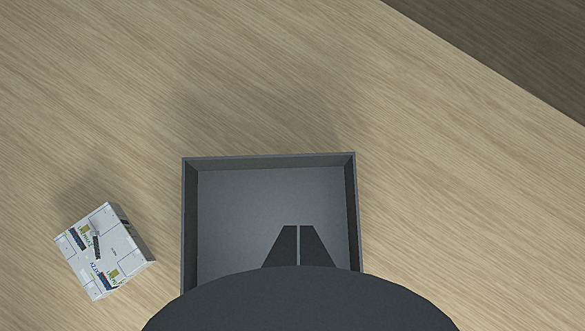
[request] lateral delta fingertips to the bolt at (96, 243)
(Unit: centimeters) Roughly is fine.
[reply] 22 centimeters to the left.
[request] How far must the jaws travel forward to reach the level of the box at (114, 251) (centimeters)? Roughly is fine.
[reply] 24 centimeters.
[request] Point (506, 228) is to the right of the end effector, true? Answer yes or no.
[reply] Yes.
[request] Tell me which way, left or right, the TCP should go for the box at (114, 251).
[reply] Left.
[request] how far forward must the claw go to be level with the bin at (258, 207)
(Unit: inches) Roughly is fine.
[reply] 12 inches.
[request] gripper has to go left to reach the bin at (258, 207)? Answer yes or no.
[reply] Yes.
